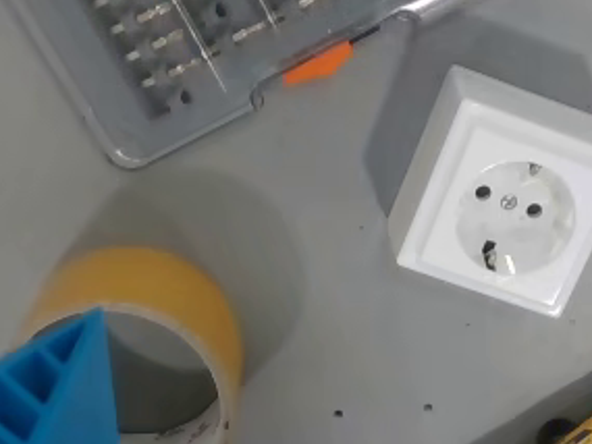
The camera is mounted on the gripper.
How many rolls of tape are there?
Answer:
One
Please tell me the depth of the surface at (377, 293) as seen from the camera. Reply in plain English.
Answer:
Around 47.8cm.
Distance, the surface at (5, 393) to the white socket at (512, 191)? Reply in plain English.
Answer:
I get 31.7cm.
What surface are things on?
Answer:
A flat grey surface
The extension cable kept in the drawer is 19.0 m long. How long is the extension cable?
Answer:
19.0 m
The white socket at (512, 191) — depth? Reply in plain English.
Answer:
It's roughly 42.7cm from the lens.
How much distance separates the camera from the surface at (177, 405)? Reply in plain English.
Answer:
The camera is 49.7cm from the surface at (177, 405).
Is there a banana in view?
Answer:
No, there is no banana in view.
